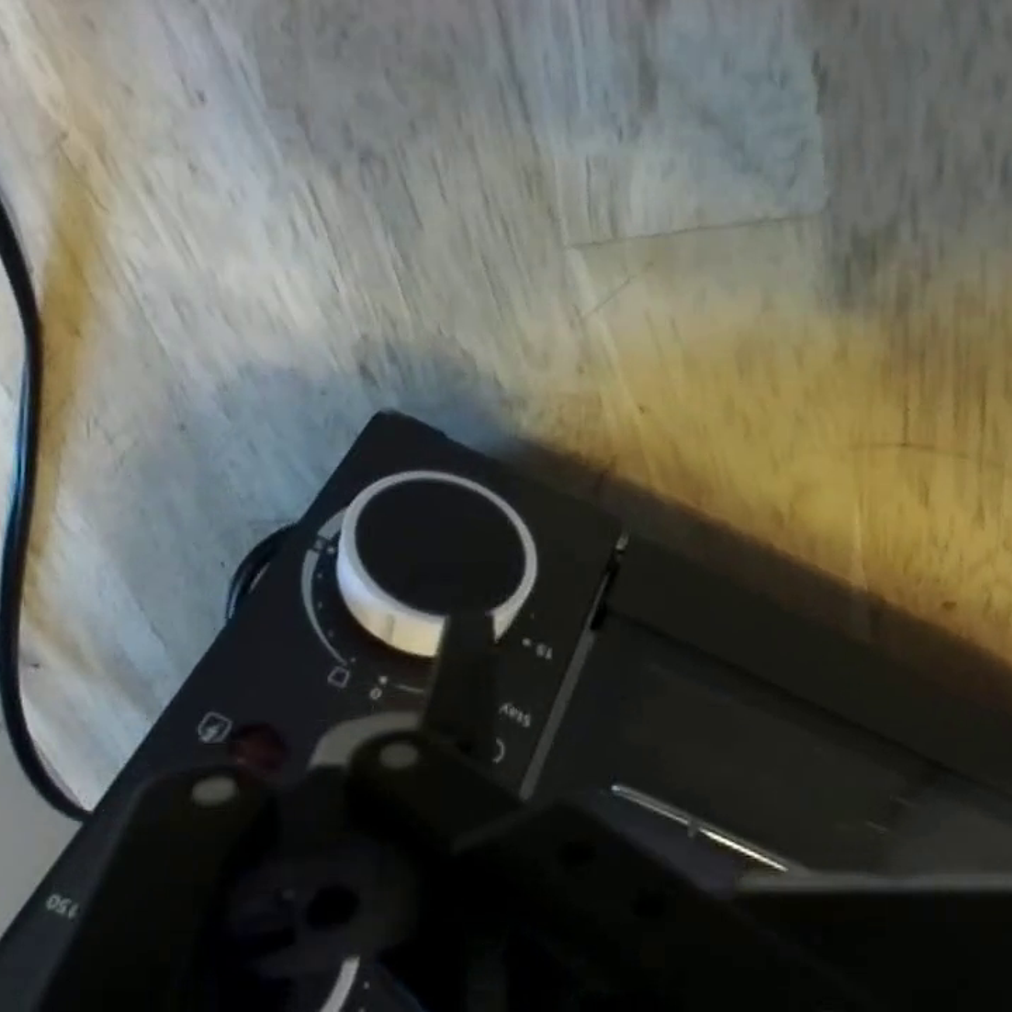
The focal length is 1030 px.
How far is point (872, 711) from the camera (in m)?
0.260
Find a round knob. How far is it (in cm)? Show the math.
Position in the image: (435, 539)
Edges: (343, 519), (520, 608)
Span in the image = sqrt((520 - 343)^2 + (608 - 519)^2) = 198 px
True span: about 4.3 cm
Depth = focal length * true span / span in the image = 1030 * 4.3 / 198 = 22.4 cm
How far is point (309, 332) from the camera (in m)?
0.295
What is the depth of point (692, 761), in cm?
24.0
